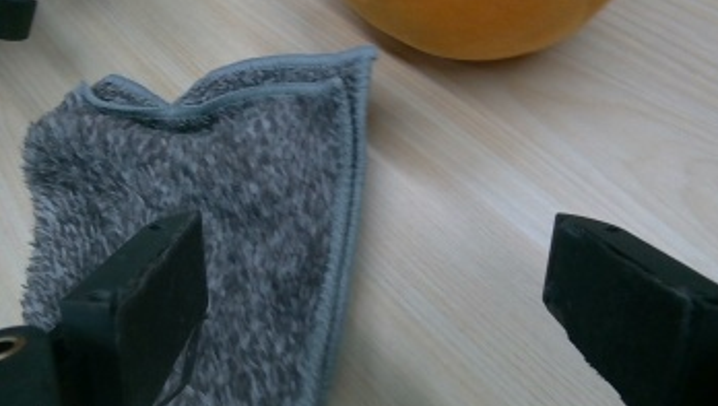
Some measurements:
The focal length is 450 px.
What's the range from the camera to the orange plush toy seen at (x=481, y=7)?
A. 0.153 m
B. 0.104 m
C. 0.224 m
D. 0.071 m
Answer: A
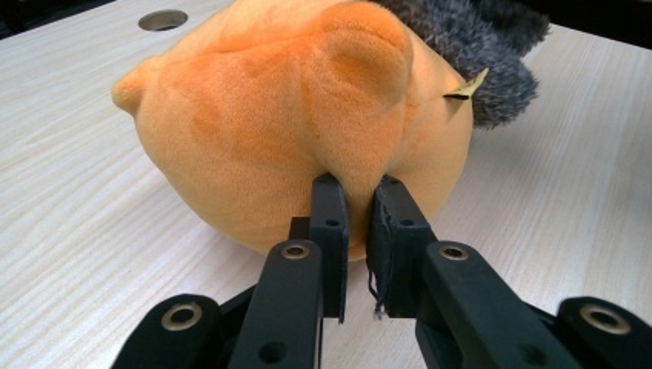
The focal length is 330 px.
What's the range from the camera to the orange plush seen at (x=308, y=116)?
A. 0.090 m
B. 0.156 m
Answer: A
